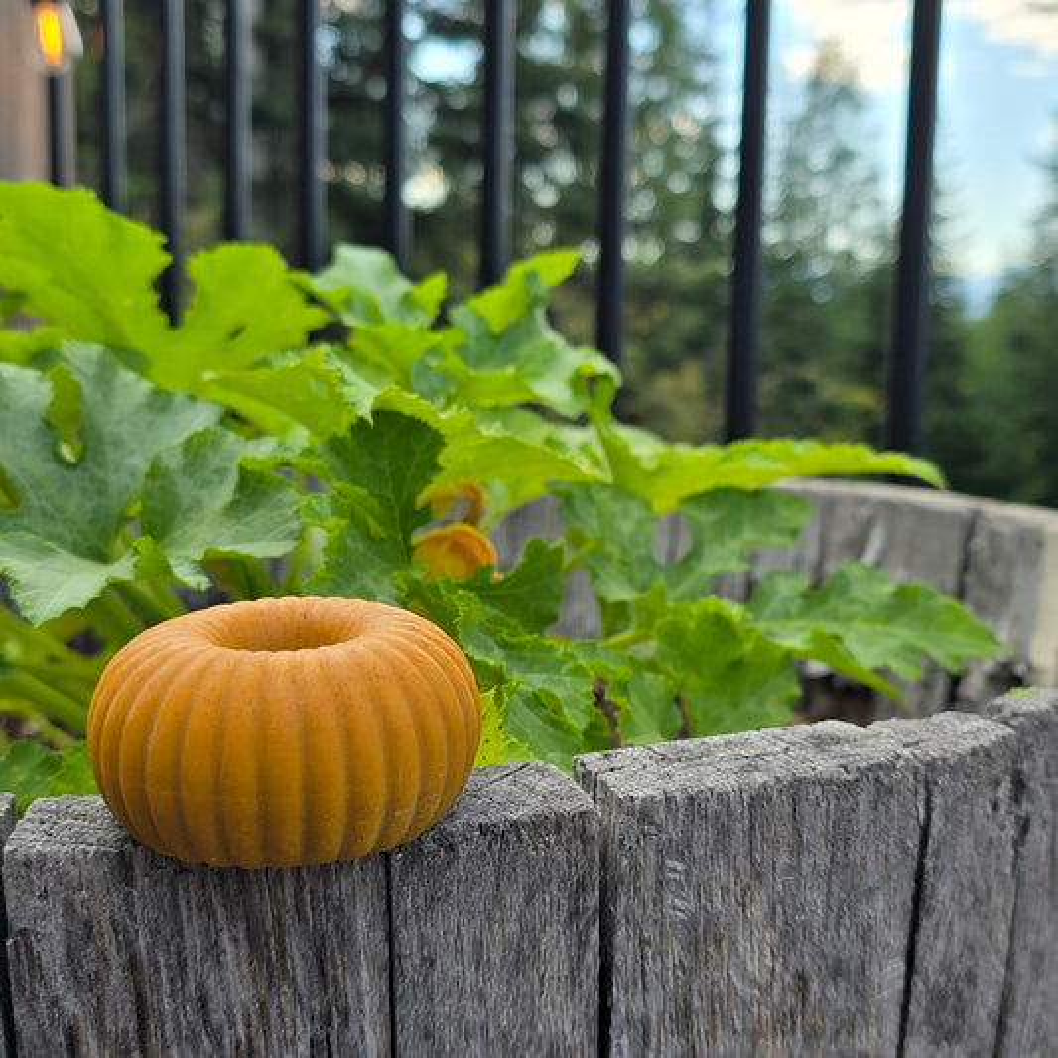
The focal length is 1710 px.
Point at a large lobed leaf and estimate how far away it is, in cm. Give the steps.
Position in the image: (870, 620)
Opposite edges: (751, 602), (999, 644)
Span in pixels = √((999 - 751)² + (644 - 602)²) = 252 px
Physical span ≈ 12.0 cm
Distance from the camera = focal length · physical span / span in pixels = 1710 · 12.0 / 252 = 81.4 cm
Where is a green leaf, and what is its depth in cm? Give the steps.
Position in the image: (739, 463)
Opposite edges: (612, 463), (937, 471)
Span in pixels = √((937 - 612)² + (471 - 463)²) = 325 px
Physical span ≈ 15.9 cm
Distance from the camera = focal length · physical span / span in pixels = 1710 · 15.9 / 325 = 83.7 cm
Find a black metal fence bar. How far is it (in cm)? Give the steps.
Position in the image: (60, 130)
Opposite edges: (60, 76), (60, 185)
Span in pixels = 185 - 76 = 109 px
Physical span ≈ 11.8 cm
Distance from the camera = focal length · physical span / span in pixels = 1710 · 11.8 / 109 = 185.1 cm
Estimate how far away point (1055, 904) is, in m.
0.706
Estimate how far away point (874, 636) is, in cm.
80.1
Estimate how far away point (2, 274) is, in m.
0.818
